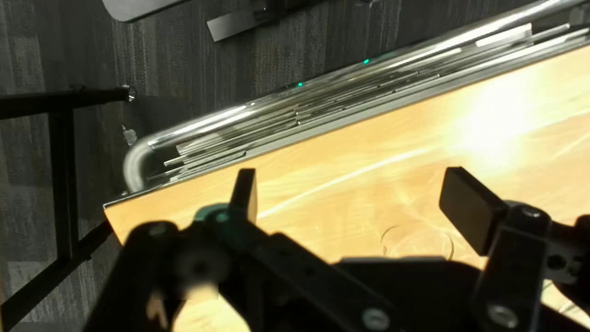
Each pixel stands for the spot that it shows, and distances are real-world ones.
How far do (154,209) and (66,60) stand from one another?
1.110m

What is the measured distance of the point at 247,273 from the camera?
95 millimetres

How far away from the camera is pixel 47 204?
131.6 centimetres

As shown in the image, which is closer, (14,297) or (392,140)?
(392,140)

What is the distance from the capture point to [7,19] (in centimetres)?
115.8

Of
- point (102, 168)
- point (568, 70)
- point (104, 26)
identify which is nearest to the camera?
point (568, 70)

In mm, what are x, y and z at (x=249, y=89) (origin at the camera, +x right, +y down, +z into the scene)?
(-180, -269, 1237)

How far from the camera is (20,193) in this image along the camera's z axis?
129.9 centimetres

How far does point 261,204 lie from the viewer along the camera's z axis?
0.410 m

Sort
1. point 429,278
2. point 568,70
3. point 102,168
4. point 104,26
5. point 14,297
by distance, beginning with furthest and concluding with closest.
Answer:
point 102,168 > point 104,26 > point 14,297 > point 568,70 > point 429,278

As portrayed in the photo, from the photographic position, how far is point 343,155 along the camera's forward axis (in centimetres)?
39.6

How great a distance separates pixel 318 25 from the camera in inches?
46.61

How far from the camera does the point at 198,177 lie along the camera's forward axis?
39.9 centimetres

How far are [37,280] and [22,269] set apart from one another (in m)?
0.731

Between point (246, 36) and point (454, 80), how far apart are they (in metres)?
0.950

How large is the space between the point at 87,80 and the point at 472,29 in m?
1.287

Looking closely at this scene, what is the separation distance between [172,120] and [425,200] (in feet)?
3.521

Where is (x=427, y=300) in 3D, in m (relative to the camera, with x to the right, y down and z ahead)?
(0.032, 0.034, 0.082)

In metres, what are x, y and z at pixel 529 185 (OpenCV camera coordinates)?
(0.283, 0.028, 0.411)

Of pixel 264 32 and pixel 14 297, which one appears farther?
pixel 264 32

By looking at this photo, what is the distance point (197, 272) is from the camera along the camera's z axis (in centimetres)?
10.3

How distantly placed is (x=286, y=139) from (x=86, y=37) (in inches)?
45.18

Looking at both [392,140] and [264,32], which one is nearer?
[392,140]
